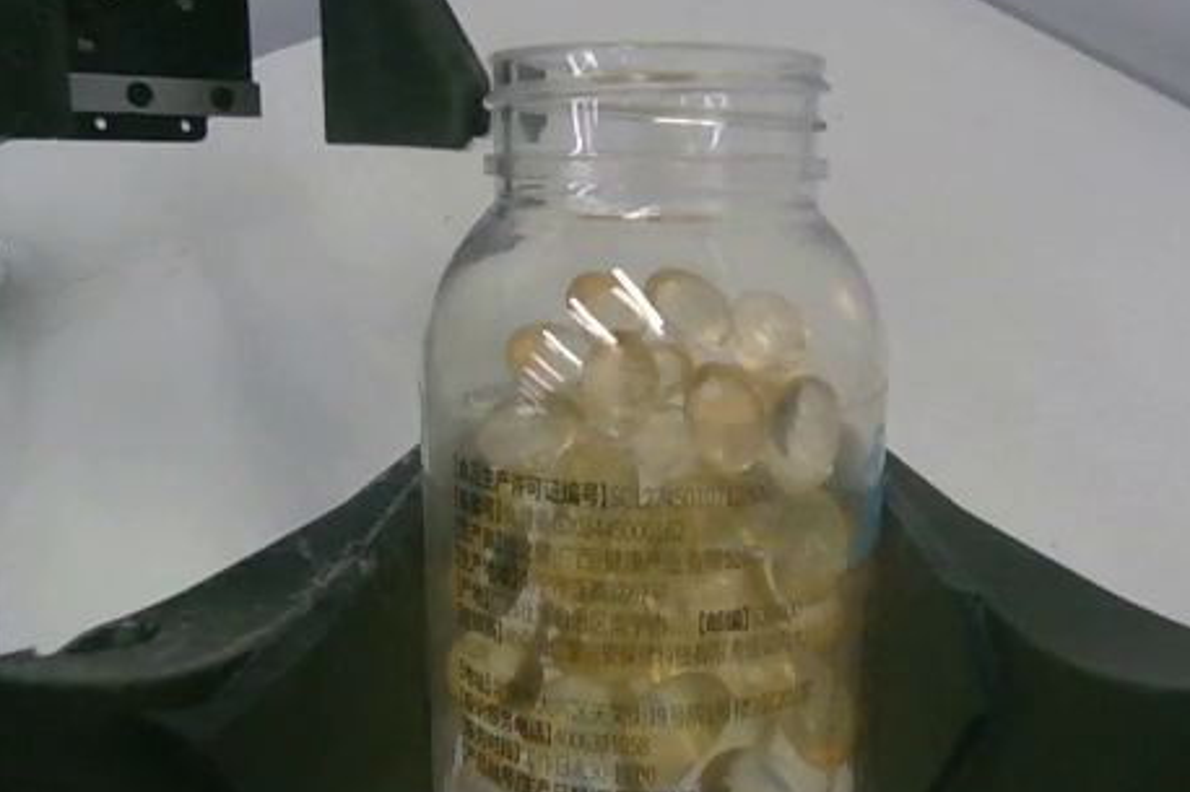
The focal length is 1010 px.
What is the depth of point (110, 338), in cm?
56.3
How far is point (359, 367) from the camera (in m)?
0.528
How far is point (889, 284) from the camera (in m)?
0.541
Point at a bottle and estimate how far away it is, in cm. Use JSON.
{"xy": [656, 351], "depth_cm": 9.1}
